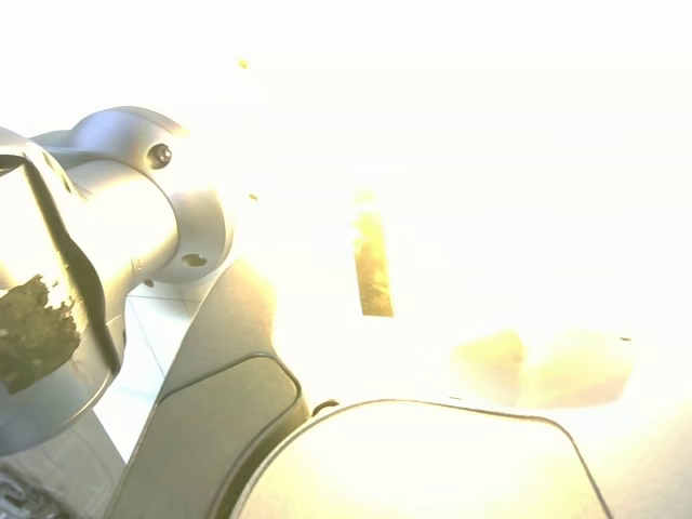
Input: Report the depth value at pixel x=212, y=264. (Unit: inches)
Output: 9.7in.
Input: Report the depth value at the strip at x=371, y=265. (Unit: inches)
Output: 9.1in.
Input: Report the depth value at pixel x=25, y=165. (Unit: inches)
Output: 5.9in.
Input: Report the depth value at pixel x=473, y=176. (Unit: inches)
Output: 7.5in.
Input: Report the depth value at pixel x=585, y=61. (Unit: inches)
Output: 6.2in.
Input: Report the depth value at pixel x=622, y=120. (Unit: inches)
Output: 6.4in.
